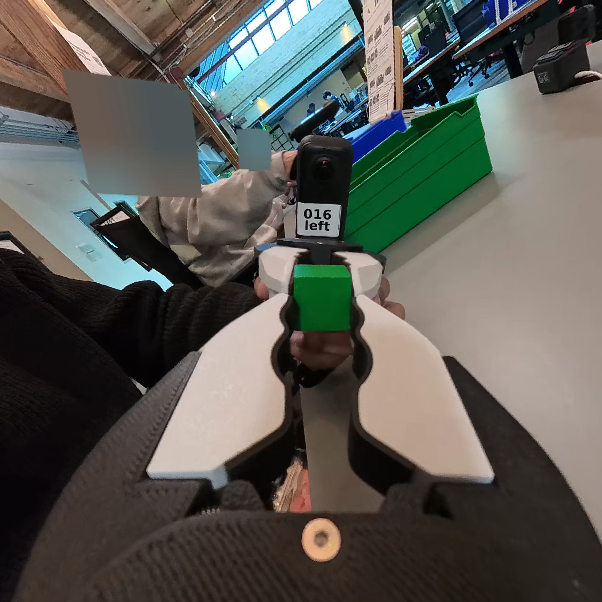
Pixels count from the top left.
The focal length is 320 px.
the surface at 28,552 depth estimate	20.9 cm
the surface at 112,48 depth (from camera)	470.8 cm
real distance the surface at 424,87 to the surface at 3,601	517.4 cm
depth of the surface at 397,367	8.9 cm
direct distance the surface at 397,367–the surface at 390,98	122.9 cm
the surface at 424,87 vs the surface at 3,601 nearer	the surface at 3,601
the surface at 390,98 z distance from camera	107.4 cm
